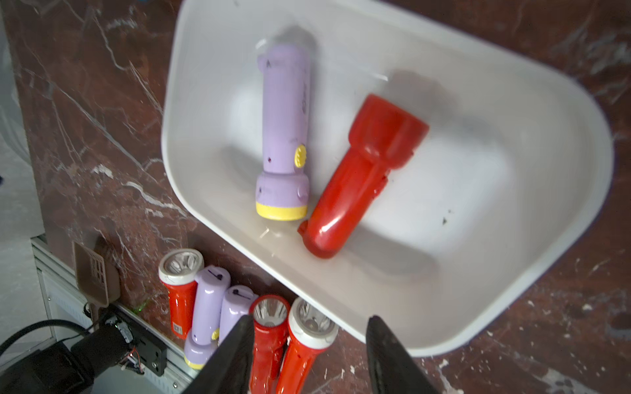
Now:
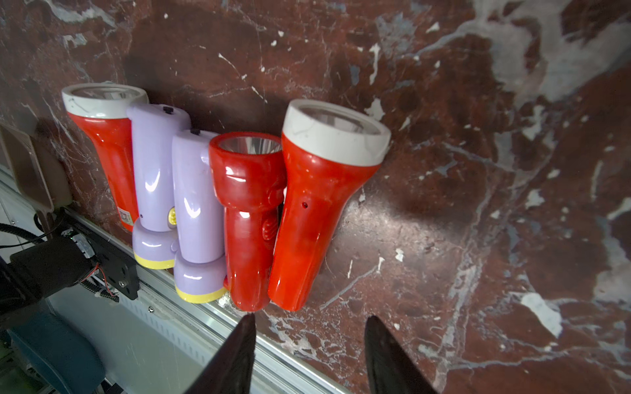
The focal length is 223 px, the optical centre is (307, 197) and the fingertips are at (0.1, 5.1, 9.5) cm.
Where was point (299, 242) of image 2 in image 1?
[293, 373]
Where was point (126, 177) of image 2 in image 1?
[186, 310]
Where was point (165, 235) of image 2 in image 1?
[208, 347]
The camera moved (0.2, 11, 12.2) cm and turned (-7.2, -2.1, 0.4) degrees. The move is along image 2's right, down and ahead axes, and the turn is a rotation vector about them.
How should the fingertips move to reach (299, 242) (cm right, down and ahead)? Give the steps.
Same point in image 1: (293, 373)
Lens distortion: small, but non-square pixels can throw off triangulation
Estimated depth ≈ 11.9 cm
Right of the camera ≈ -0.4 cm
Down from the camera ≈ 2.2 cm
Offset = (right, down, depth) − fingertips = (-0.4, 2.2, 11.9) − (0.1, 5.1, 9.5) = (-0.5, -2.9, 2.4) cm
Between the fingers? no
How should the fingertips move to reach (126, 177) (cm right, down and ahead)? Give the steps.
Same point in image 1: (186, 310)
Lens distortion: small, but non-square pixels can throw off triangulation
Estimated depth ≈ 17.9 cm
Right of the camera = (x − centre x) × depth / focal length = (126 − 307) × 17.9 / 223 = -14.5 cm
Down from the camera = (y − centre y) × depth / focal length = (177 − 197) × 17.9 / 223 = -1.6 cm
Offset = (right, down, depth) − fingertips = (-14.5, -1.6, 17.9) − (0.1, 5.1, 9.5) = (-14.6, -6.7, 8.4) cm
Between the fingers? no
